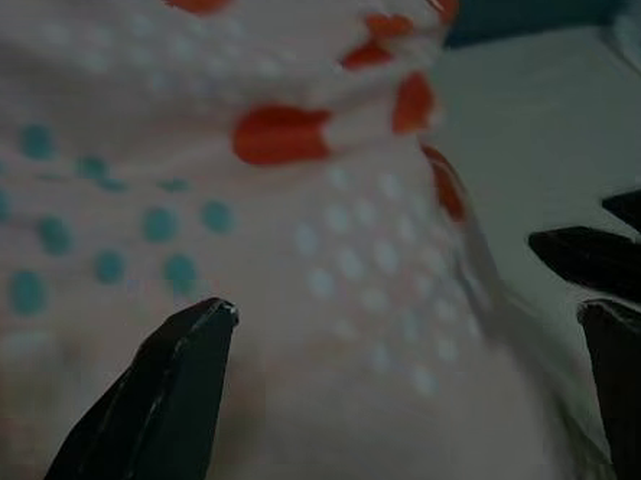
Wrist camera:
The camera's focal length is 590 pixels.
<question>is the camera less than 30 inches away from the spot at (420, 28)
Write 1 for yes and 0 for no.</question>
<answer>1</answer>
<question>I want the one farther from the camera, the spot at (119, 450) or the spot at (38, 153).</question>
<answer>spot at (38, 153)</answer>
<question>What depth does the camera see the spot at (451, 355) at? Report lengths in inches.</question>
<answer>11.3</answer>
